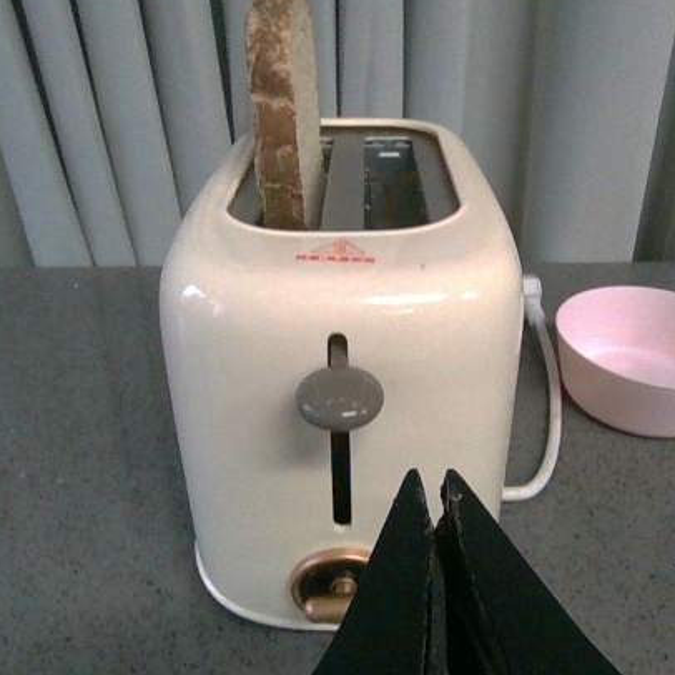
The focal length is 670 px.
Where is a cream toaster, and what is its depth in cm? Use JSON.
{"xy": [343, 354], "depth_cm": 19.6}
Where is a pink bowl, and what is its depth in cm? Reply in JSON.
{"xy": [660, 363], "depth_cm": 44.6}
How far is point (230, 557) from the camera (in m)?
0.25
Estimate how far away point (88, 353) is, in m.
0.47
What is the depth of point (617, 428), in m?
0.39
